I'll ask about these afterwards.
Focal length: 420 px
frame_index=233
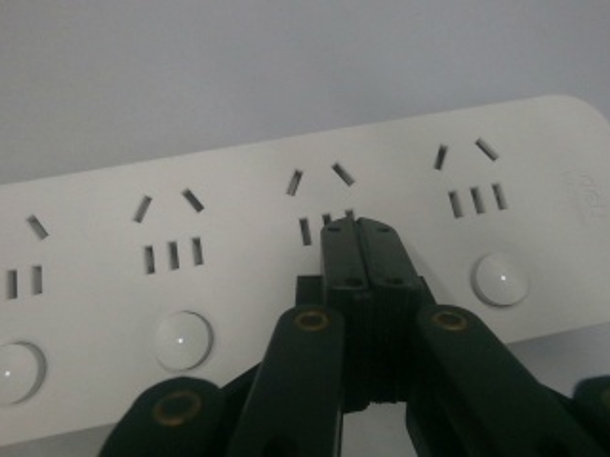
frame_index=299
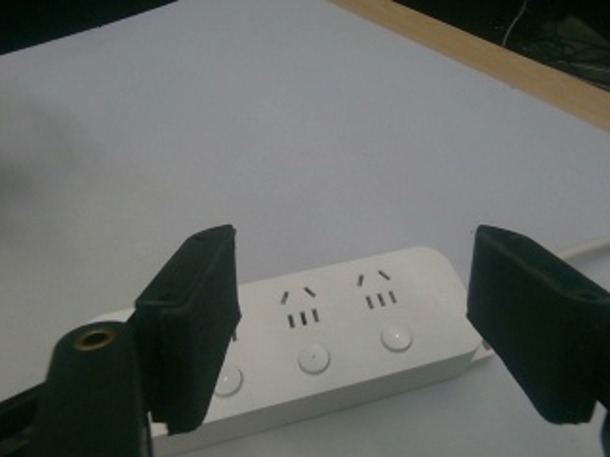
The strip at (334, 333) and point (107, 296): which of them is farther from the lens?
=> Point (107, 296).
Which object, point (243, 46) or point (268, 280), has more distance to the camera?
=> Point (243, 46).
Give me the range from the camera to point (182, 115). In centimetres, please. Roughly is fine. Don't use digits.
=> Thirty-eight centimetres.
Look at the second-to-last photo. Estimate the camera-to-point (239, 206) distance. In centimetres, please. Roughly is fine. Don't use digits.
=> Eleven centimetres.
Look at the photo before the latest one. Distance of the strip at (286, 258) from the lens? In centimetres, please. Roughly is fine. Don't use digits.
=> Eleven centimetres.
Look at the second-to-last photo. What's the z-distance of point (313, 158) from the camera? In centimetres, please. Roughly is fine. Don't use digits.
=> Eleven centimetres.
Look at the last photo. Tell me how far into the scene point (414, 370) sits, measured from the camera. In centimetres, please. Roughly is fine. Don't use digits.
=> Twenty centimetres.
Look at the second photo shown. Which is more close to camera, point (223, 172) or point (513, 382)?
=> Point (513, 382).
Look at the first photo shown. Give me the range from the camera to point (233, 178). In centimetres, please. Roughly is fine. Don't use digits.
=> Eleven centimetres.
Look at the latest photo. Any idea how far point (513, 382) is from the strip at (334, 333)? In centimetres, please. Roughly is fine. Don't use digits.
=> Ten centimetres.
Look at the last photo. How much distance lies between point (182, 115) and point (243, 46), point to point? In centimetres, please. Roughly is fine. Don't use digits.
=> Thirteen centimetres.
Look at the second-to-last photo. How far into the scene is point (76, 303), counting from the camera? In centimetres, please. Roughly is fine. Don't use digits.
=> Eleven centimetres.
